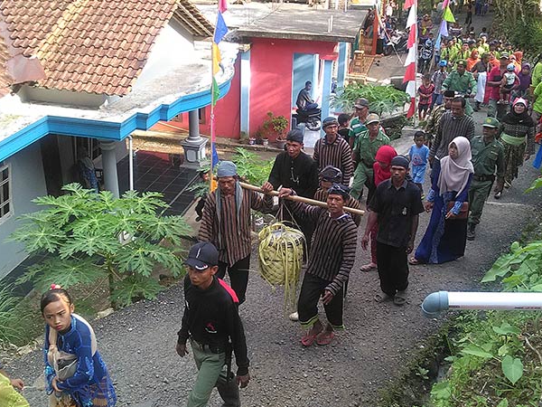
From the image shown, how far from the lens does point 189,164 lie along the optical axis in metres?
13.3

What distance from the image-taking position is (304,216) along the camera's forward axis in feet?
19.1

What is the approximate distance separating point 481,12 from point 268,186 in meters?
27.8

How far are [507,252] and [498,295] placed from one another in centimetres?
513

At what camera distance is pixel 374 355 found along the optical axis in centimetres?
551

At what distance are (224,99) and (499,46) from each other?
7.62m

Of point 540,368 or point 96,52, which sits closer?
point 540,368

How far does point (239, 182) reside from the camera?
552 centimetres

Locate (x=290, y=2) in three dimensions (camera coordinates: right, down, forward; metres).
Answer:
(0.62, -6.36, 19.55)

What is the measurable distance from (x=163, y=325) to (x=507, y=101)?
7865 mm

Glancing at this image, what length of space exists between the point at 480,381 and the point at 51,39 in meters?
7.99

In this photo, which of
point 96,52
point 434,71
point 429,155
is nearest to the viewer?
point 429,155

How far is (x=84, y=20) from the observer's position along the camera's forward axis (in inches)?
394

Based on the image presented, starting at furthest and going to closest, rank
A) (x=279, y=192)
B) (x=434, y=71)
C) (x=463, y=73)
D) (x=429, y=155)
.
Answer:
(x=434, y=71) → (x=463, y=73) → (x=429, y=155) → (x=279, y=192)

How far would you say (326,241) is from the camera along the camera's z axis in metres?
5.19

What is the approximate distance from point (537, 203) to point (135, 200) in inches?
221

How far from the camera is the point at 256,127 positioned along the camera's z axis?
1644 centimetres

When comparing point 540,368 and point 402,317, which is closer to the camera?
point 540,368

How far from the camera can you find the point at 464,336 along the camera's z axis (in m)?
5.39

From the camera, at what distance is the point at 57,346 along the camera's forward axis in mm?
3811

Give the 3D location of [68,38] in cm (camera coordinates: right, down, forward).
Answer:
(-315, -256, 971)

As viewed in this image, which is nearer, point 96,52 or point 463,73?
point 96,52

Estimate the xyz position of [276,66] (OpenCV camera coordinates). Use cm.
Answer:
(15, -348, 1571)
